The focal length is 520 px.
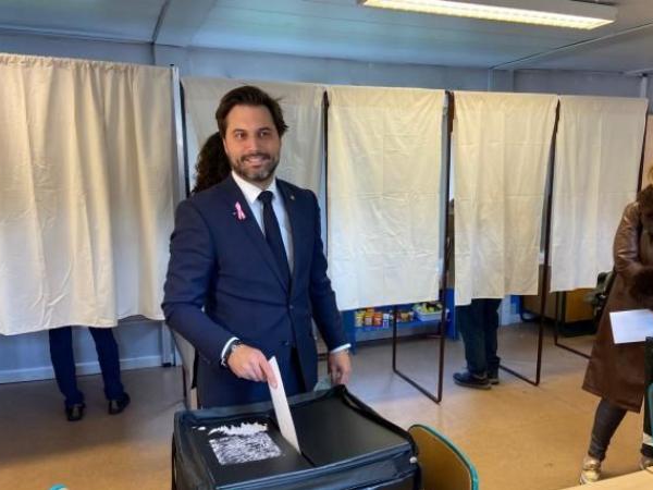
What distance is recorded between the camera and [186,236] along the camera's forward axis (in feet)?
4.44

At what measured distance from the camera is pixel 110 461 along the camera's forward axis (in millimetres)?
2670

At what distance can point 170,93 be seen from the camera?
2819 millimetres

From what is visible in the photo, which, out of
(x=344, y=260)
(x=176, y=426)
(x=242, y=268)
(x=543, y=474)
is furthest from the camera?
(x=344, y=260)

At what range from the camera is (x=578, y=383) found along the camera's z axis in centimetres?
354

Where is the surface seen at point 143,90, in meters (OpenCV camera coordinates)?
(-0.96, -0.81, 2.78)

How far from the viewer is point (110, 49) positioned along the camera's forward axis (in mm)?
3498

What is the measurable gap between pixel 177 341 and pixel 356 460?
2.37 metres

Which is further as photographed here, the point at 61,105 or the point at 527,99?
the point at 527,99

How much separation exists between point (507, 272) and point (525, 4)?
159cm

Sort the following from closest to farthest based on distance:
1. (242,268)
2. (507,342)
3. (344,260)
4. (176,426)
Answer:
1. (176,426)
2. (242,268)
3. (344,260)
4. (507,342)

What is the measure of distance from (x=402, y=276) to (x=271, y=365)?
2.15 m

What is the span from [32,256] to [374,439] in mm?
2240

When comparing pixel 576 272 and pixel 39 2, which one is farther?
pixel 576 272

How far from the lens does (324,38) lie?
337 cm

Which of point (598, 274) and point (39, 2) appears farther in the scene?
point (598, 274)

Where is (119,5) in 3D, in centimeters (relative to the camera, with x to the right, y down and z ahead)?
(-106, -122, 271)

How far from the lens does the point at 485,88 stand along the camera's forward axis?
444 centimetres

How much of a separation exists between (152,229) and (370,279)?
1.26 meters

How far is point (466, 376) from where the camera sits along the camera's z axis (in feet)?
11.7

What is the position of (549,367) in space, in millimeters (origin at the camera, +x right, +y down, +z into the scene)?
(1664, 915, 3850)

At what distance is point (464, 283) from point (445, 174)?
687 mm

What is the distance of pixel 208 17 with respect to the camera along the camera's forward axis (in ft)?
9.66
